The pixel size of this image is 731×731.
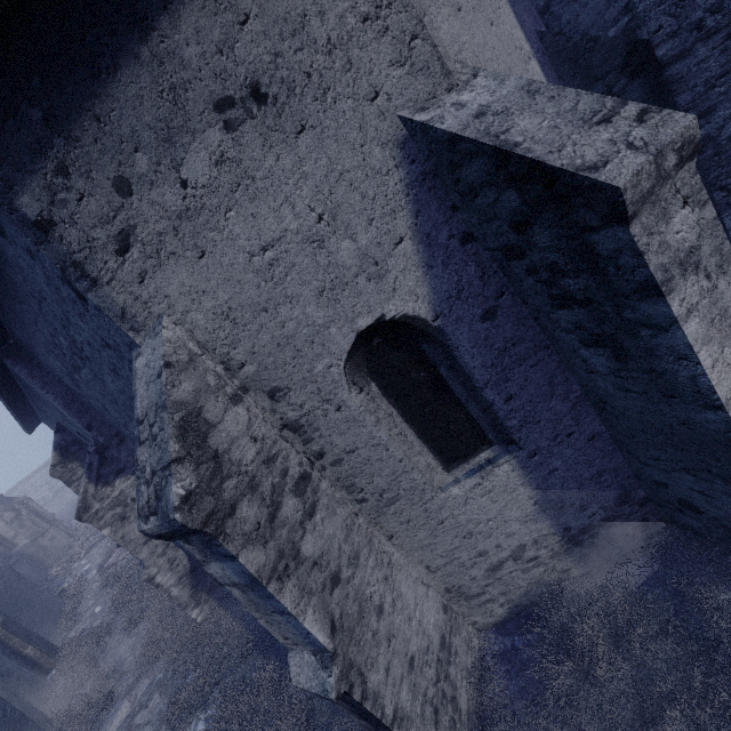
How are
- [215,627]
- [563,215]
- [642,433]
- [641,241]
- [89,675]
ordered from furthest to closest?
1. [89,675]
2. [215,627]
3. [642,433]
4. [563,215]
5. [641,241]

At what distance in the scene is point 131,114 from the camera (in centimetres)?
266

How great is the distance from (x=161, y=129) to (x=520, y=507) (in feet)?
15.5

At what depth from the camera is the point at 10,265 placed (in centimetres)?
376

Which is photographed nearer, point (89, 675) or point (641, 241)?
point (641, 241)

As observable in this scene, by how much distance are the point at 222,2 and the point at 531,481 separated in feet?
15.5

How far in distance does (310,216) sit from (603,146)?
1975mm

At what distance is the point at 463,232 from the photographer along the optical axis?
9.66 feet

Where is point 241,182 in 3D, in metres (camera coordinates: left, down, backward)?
(0.96, -1.41, -2.82)

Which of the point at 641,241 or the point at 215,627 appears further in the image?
the point at 215,627

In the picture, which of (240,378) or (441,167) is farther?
(240,378)

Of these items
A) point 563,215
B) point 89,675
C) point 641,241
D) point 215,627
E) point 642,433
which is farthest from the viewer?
point 89,675

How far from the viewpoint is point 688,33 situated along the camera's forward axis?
3326mm

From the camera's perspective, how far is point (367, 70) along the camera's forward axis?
101 inches

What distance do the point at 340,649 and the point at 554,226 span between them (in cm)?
364

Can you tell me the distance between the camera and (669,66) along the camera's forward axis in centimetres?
351

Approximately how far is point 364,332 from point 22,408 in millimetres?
13807

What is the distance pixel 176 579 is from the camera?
26.5 ft

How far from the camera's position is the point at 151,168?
279 cm

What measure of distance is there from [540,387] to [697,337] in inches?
50.9

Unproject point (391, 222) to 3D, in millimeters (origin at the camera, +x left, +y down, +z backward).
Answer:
(-205, -1144, -2918)

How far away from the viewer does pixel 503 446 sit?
378 cm

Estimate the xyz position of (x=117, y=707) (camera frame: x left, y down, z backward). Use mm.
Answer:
(5735, 7897, -8438)
